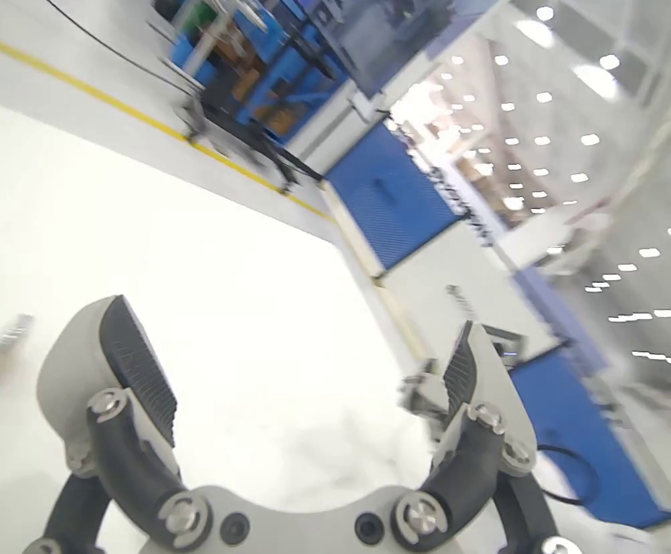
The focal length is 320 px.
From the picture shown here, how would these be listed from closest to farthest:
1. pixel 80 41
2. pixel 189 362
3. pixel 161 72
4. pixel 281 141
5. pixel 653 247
pixel 189 362 → pixel 80 41 → pixel 161 72 → pixel 281 141 → pixel 653 247

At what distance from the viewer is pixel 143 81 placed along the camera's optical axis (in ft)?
6.835

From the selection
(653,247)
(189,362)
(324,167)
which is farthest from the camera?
(653,247)

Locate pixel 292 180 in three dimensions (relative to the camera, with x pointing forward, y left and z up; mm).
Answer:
(2966, 393, 870)

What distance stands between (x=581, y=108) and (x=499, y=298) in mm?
5659

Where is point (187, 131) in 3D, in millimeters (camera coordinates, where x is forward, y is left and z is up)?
(2146, 996, 979)

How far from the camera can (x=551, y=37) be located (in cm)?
655.3

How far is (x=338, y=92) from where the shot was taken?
312.9 cm

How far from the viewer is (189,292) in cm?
37.5

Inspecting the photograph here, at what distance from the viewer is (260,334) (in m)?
0.438

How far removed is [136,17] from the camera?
260.4 cm

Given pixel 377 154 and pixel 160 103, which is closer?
pixel 160 103

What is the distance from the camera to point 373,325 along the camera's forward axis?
2.649 feet

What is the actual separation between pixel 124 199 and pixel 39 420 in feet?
0.888

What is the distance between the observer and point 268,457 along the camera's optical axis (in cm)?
32.5

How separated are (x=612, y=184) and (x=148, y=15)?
294.74 inches

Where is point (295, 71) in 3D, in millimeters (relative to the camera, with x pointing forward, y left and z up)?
(2669, 322, 1649)

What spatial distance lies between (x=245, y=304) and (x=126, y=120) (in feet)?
6.006

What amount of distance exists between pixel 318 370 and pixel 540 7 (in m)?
9.282

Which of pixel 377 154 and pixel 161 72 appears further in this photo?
pixel 377 154

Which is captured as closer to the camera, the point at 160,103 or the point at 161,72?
the point at 160,103

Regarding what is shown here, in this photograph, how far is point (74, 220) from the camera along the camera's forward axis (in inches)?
11.90

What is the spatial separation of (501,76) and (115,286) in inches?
341.41
